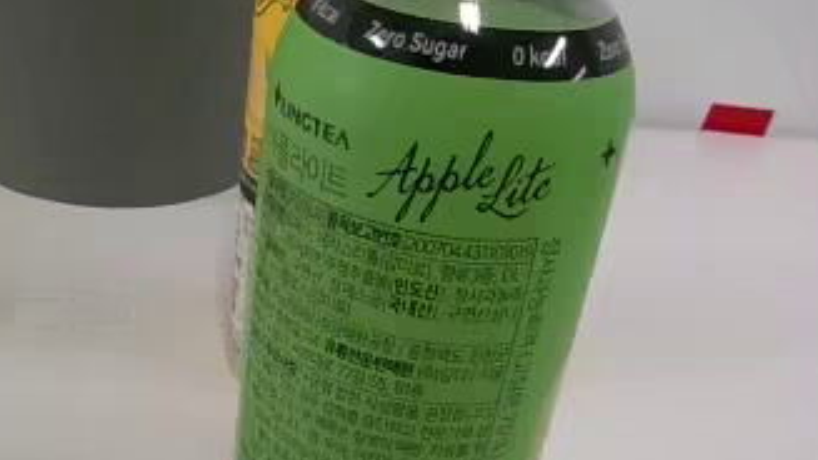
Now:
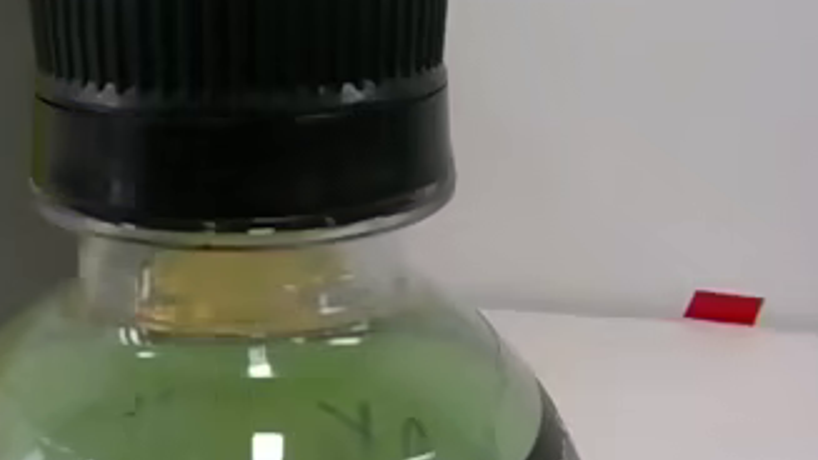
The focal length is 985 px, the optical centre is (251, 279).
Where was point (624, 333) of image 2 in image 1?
[644, 140]
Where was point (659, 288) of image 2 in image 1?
[677, 102]
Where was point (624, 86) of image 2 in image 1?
out of view
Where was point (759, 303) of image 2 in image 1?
[770, 115]
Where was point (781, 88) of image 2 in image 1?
out of view
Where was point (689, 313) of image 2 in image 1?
[705, 126]
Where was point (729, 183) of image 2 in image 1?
[746, 2]
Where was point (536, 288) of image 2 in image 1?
hidden
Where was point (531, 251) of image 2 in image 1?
hidden
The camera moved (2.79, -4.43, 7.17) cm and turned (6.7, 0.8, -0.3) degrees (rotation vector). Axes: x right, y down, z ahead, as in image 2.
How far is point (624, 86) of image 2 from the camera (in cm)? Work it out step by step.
Match in image 1: out of view, so can't triangulate
Depth ≈ 52.0 cm
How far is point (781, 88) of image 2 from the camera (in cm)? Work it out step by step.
Match in image 1: out of view, so can't triangulate
Depth ≈ 52.4 cm
